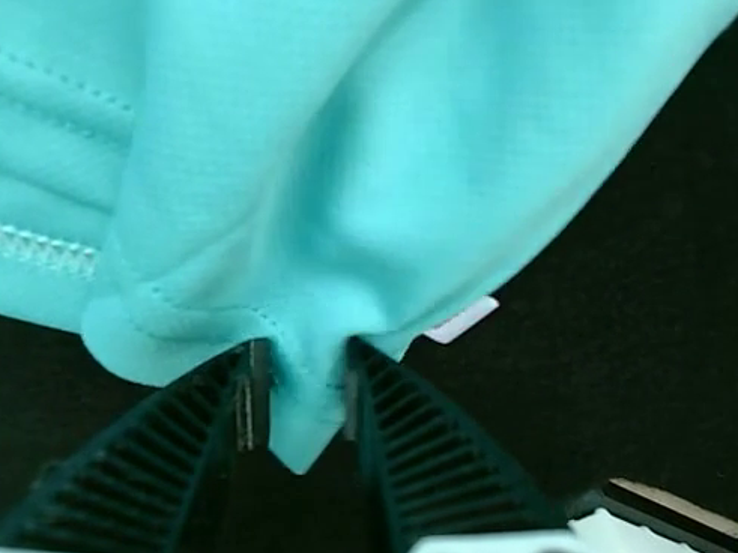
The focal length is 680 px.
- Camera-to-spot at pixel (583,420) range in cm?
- 18.8 cm
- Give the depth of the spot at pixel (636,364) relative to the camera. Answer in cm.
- 17.7 cm
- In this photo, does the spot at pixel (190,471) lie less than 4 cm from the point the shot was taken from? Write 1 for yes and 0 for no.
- 0
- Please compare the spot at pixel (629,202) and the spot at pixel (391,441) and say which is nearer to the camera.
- the spot at pixel (391,441)
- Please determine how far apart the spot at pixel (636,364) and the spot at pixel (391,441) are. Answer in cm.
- 10.1 cm
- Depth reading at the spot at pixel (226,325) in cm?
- 13.9 cm
